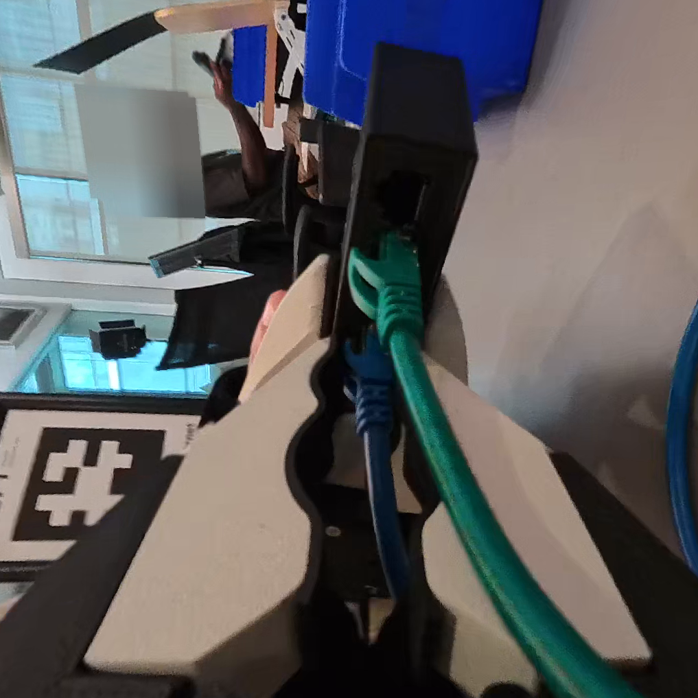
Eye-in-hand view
Q: From the camera's point of view, which is nearer: the spot at pixel (403, 88) or the spot at pixel (495, 66)?
A: spot at pixel (403, 88)
Q: Please compute the straight-line distance between the blue plug located at (368, 380) and the switch located at (416, 134). In centimeters, please. Just the number.
A: 5.3
Q: Depth reading at the blue plug located at (368, 380), in centimeters? Just the number.
A: 13.0
Q: Give me the range from the camera to the switch located at (416, 134). In centimeters, please. Just the number.
A: 11.4
Q: Say whether the spot at pixel (32, 107) is located less than 1000 centimeters from the camera that shot this. Write 1 for yes and 0 for no.
A: 1
Q: Depth check: which is nearer the camera, the spot at pixel (557, 131) or the spot at pixel (397, 342)?
A: spot at pixel (397, 342)
